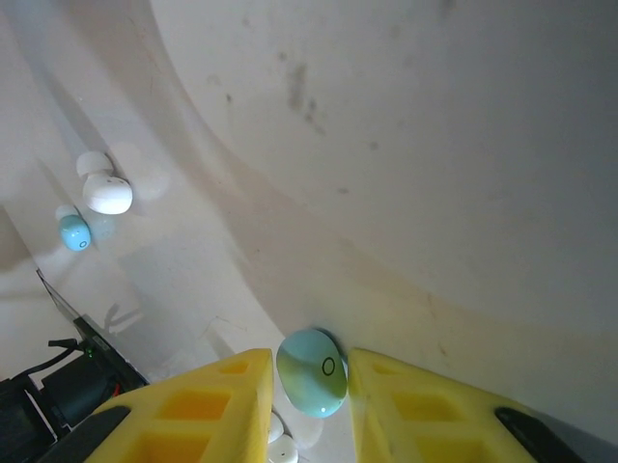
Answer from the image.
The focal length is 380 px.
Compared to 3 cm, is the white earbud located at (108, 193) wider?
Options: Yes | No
No
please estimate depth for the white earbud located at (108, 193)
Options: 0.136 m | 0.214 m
0.136 m
